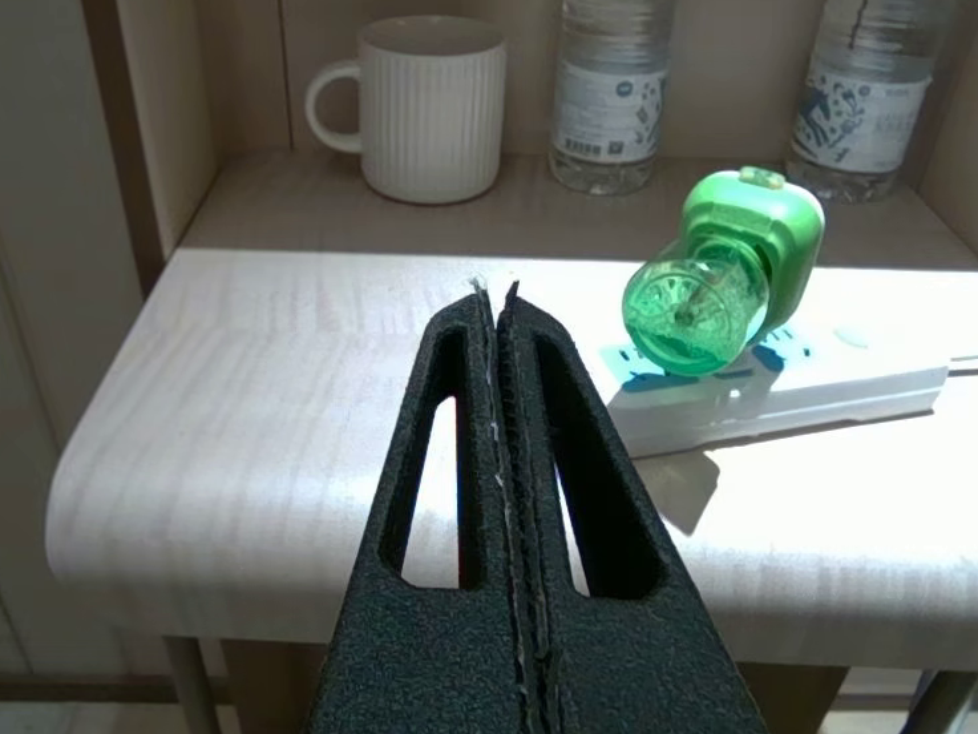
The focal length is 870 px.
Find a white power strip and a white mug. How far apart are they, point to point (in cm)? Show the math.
White power strip: at (825, 375), depth: about 36.2 cm
White mug: at (424, 67), depth: about 49.3 cm
Offset across the image: about 24.0 cm
Depth offset = 49.3 - 36.2 = 13.1 cm
Straight-line distance = sqrt(offset across the image^2 + depth offset^2) = sqrt(24.0^2 + 13.1^2) = 27.3 cm
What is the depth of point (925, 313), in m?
0.453
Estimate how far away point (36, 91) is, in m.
0.629
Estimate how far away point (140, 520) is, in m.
0.353
